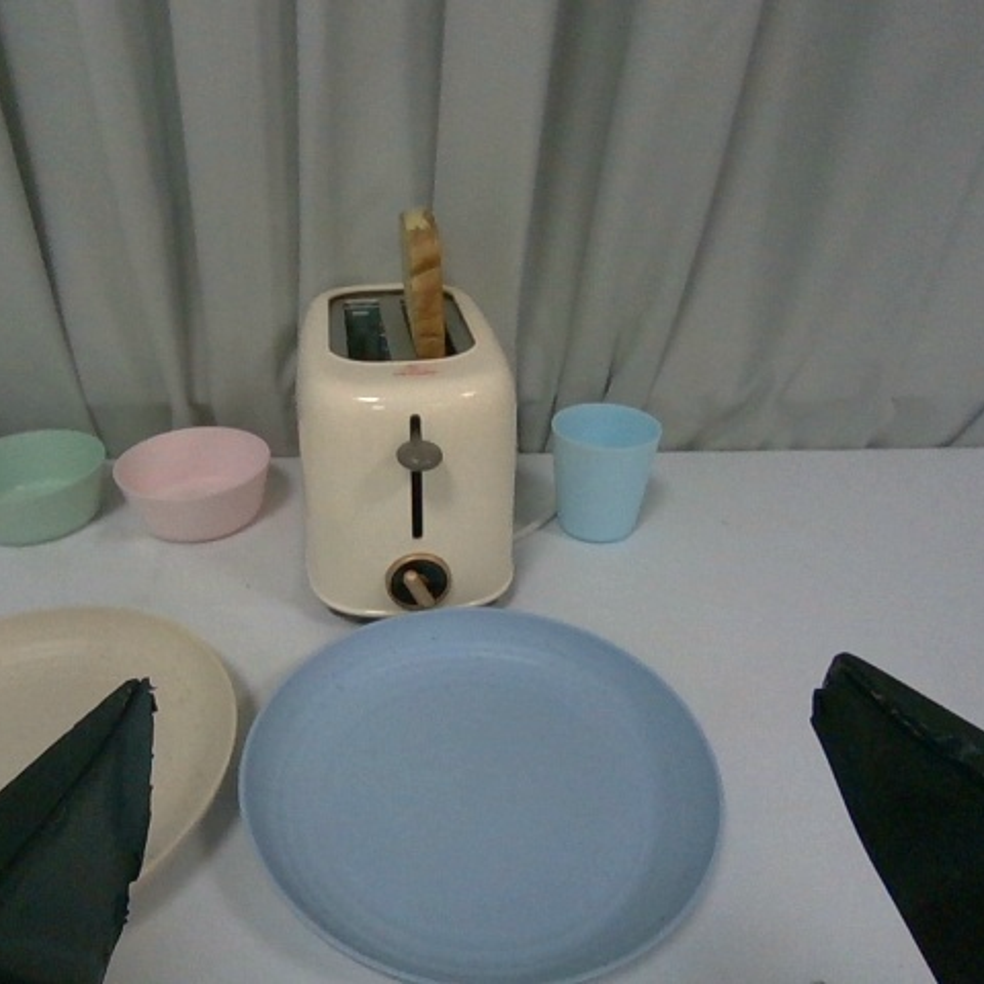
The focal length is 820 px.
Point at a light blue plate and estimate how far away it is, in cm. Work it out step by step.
Pixel: (478, 790)
Endpoints: (240, 796), (722, 796)
Size in the image = 722 - 240 = 482 px
Actual size: about 21.8 cm
Distance = focal length * actual size / size in the image = 820 * 21.8 / 482 = 37.1 cm
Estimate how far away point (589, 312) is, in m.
0.625
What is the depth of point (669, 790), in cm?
38.7
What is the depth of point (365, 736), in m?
0.432
